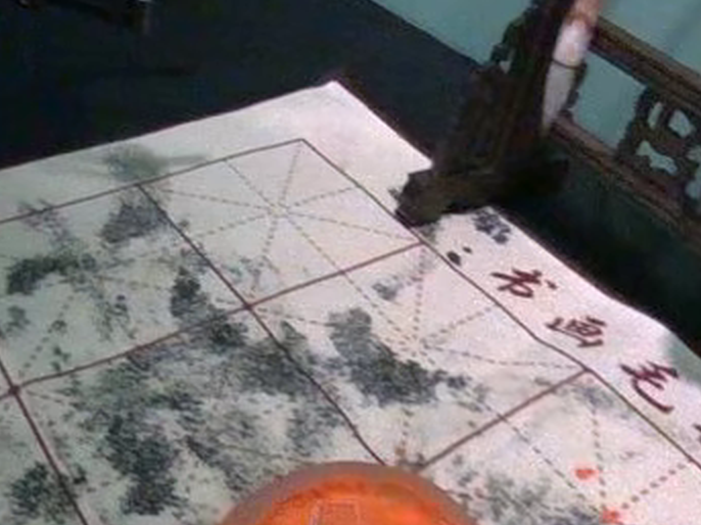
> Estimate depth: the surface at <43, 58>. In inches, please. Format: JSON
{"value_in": 18.3}
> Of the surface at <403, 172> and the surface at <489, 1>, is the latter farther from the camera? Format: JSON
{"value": true}
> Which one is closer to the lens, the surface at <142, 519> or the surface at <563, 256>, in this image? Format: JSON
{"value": "surface at <142, 519>"}
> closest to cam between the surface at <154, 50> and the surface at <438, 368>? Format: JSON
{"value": "surface at <438, 368>"}
